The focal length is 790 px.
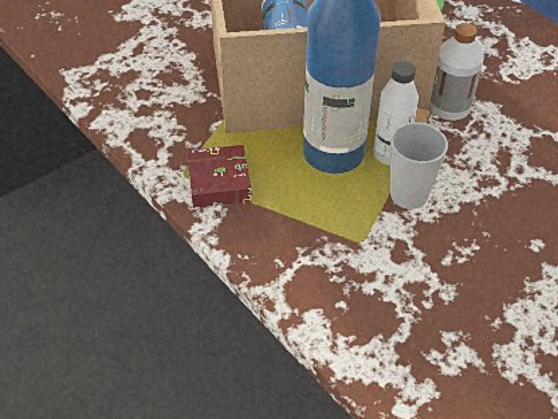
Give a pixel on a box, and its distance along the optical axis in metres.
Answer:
(219, 176), 1.049 metres

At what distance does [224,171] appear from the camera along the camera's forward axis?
1055 millimetres

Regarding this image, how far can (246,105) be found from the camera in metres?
1.104

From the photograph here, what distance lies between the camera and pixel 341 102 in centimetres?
99.0

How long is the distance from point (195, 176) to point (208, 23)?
1.220 feet

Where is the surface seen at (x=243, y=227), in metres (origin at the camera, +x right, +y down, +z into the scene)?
(-0.046, 0.023, 1.031)

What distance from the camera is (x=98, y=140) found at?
1.135 m

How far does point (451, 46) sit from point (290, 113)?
24.5cm

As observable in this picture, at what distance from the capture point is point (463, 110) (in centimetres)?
115.2

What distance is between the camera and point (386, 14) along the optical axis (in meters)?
1.251

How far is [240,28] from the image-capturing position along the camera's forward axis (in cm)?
123.7

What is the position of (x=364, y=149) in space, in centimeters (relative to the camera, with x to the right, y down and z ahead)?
(11.8, -8.3, 109.3)

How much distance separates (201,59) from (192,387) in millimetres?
775

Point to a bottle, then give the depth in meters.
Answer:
[340,69], 0.949 meters

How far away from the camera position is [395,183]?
1.025 metres

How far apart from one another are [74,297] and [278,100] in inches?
37.90

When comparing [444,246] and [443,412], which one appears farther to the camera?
[444,246]
